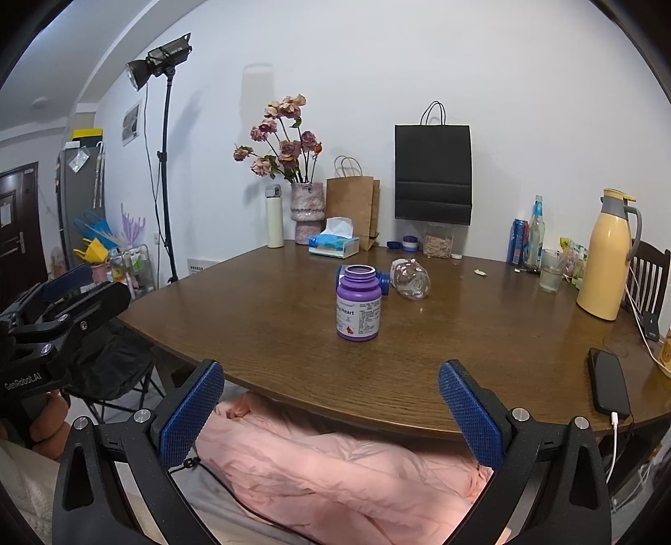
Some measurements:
The front-to-back separation from the spot at pixel 463,267 back to the spot at pixel 229,215 is 49.4 centimeters.
The front-to-back separation from the spot at pixel 166,368 back to the spot at pixel 248,277 is 15.1 centimeters.
The front-to-back separation from the spot at pixel 323,490 back to the spot at pixel 195,221 is 111.6 centimeters.
The spot at pixel 467,258 has a depth from the camera of 81.9 centimeters.
The 3D distance between the spot at pixel 463,267 and the spot at pixel 248,277 comes to 62.1 centimeters.
Measured in 3D, the distance from the spot at pixel 229,215 to the spot at pixel 323,490 is 126.2 centimeters.
